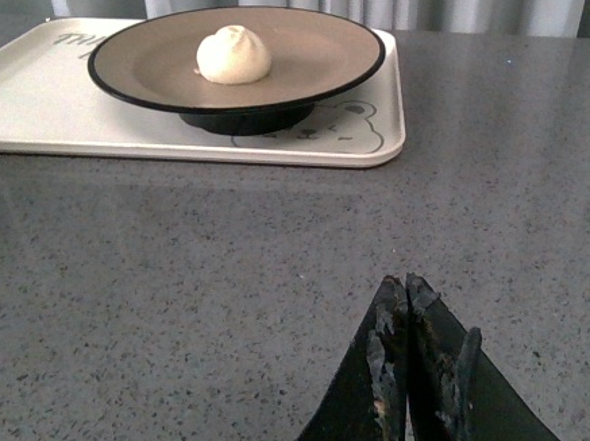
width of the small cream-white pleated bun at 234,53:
0.059 m
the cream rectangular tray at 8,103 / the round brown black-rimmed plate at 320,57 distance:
0.270 m
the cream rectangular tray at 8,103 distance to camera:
0.456 m
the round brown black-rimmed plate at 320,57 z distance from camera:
0.475 m
